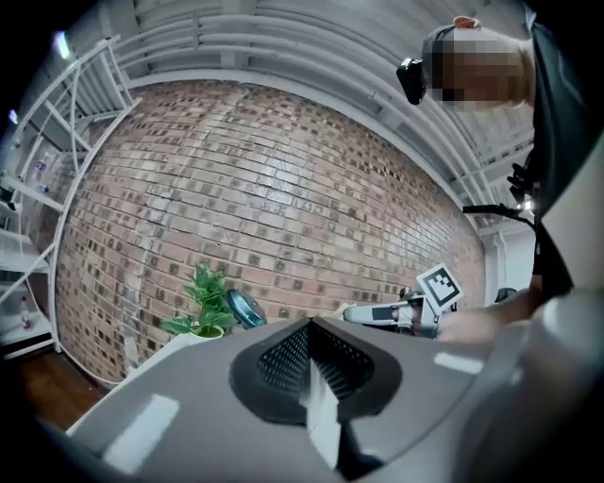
**Is the point at column 250, row 337 out past 3 cm from the camera?**
Yes.

**Which sits further from the lens, the point at column 293, row 271 or the point at column 382, row 243?**
My answer is the point at column 382, row 243.

**closest to cam between the point at column 423, row 169 and the point at column 197, row 271?**
The point at column 197, row 271, it seems.

**How far do you reckon the point at column 198, row 324 is from the point at column 240, row 309?**
Roughly 28.8 cm in a straight line.

